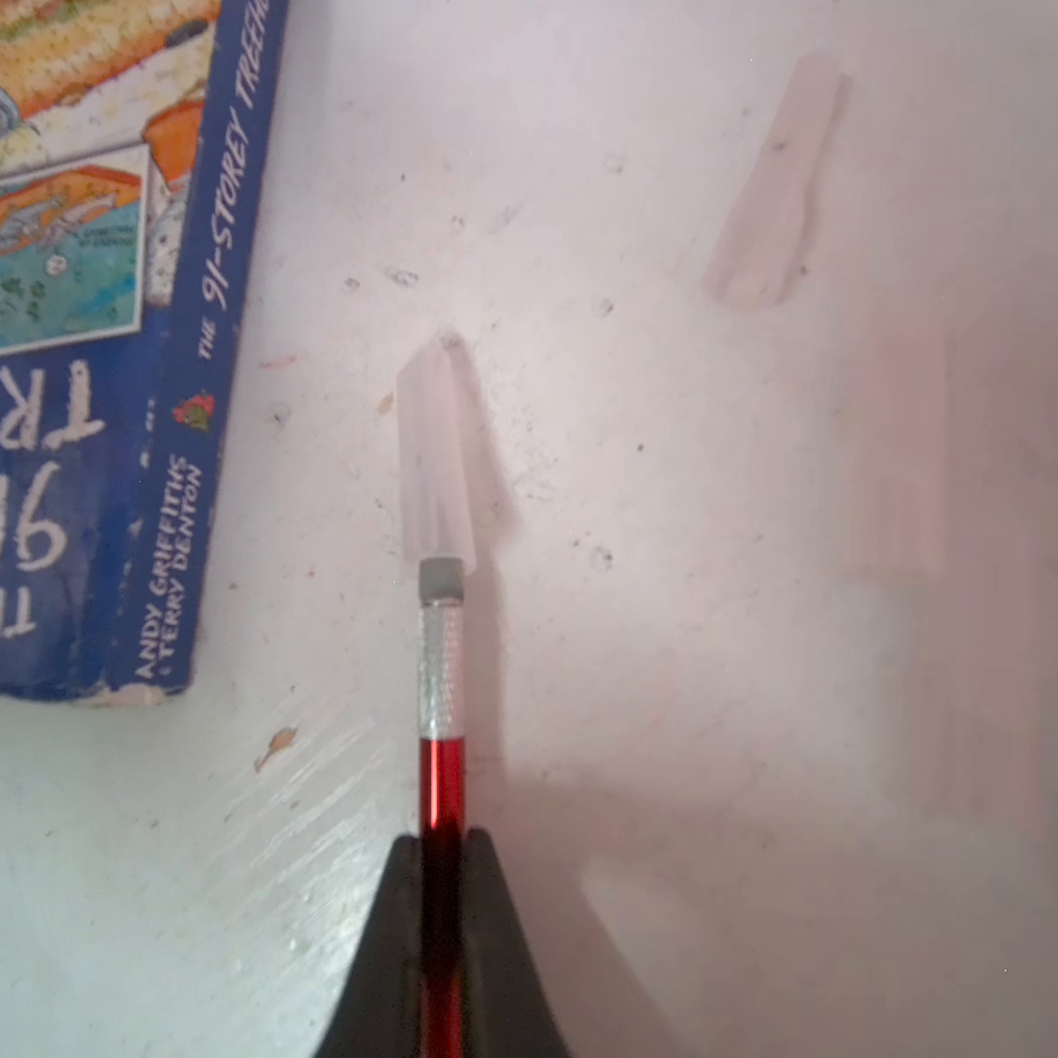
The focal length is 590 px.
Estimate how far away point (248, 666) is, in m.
0.120
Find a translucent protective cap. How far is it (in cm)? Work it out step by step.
Location: (427, 402)
Edge pixels: (416, 354), (440, 558)
Size in pixels = √((440 - 416)² + (558 - 354)²) = 205 px
Physical size ≈ 4.1 cm
Depth = focal length · physical size / size in pixels = 590 · 4.1 / 205 = 11.8 cm
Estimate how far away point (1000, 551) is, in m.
0.093
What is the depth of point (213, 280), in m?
0.126
